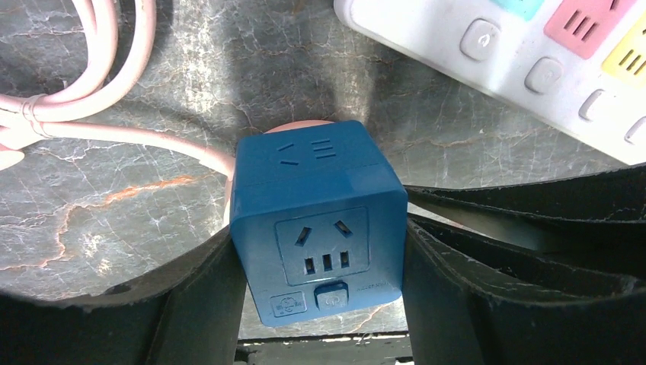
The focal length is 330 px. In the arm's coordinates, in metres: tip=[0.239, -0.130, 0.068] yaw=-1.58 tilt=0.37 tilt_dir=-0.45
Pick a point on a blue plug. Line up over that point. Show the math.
Blue plug: at (316, 220)
Where the gripper would land: (323, 224)
Error right in the image ≈ -0.007 m
Error up in the image ≈ 0.026 m
Image right, in the arm's axes = (cos(yaw), sin(yaw)) = (cos(-1.58), sin(-1.58)) = (-0.009, -1.000)
Image up, in the arm's axes = (-sin(yaw), cos(yaw)) = (1.000, -0.009)
Move = error right × image right + error up × image up = -0.007 × (-0.009, -1.000) + 0.026 × (1.000, -0.009) = (0.026, 0.007) m
Target = tip + move = (0.239, -0.130) + (0.026, 0.007) = (0.265, -0.123) m
Distance to move = √(0.026² + 0.007²) = 0.027 m
Lined up to begin with (within 0.02 m)? 0.027 ≥ 0.02, so no
